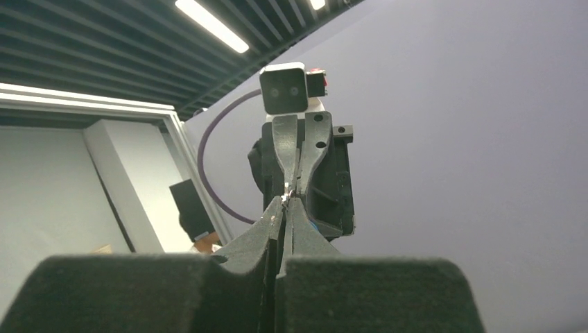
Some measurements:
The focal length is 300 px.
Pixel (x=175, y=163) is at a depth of 12.6 feet.
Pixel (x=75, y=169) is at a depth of 9.5 feet.
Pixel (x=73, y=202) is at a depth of 9.0 feet.
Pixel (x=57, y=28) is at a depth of 6.5 feet.
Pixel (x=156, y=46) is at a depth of 8.5 feet.
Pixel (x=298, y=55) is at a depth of 2.7 feet.
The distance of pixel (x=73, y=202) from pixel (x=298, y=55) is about 9.5 feet.
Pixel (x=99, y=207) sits 9.7 feet from the camera.
